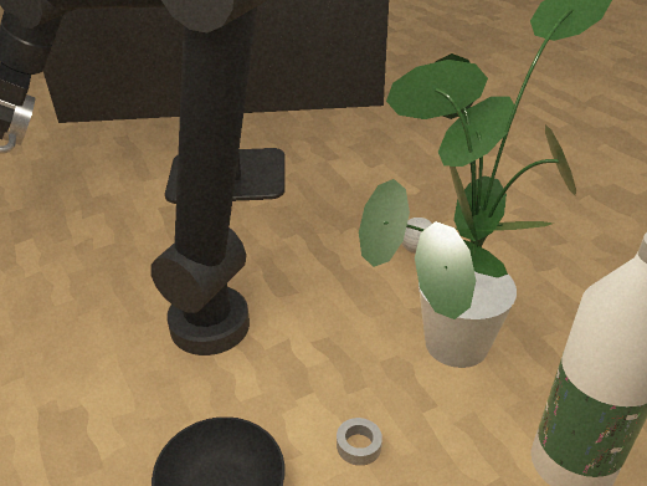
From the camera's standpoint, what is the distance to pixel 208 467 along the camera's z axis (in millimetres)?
720

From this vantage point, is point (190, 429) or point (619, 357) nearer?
point (619, 357)

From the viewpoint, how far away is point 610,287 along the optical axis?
22.62 inches

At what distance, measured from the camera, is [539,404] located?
31.40 inches

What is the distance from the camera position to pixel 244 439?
2.409ft

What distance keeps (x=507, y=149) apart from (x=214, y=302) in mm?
706

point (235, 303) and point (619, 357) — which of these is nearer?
point (619, 357)

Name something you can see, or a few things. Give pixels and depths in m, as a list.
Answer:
- bowl (217,476): 0.712 m
- bottle (612,369): 0.583 m

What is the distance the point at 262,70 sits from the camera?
108.9cm

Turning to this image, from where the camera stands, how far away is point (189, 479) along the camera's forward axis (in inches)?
27.89

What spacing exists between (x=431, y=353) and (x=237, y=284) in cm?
30.8

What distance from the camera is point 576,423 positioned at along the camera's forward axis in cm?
64.1

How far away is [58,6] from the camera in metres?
0.747

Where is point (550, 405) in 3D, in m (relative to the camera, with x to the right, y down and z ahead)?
(0.232, 0.167, 0.675)

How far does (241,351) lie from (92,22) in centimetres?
58.4

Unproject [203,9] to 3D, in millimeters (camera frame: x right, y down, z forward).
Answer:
(-101, -196, 542)

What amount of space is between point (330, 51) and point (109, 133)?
0.555 meters
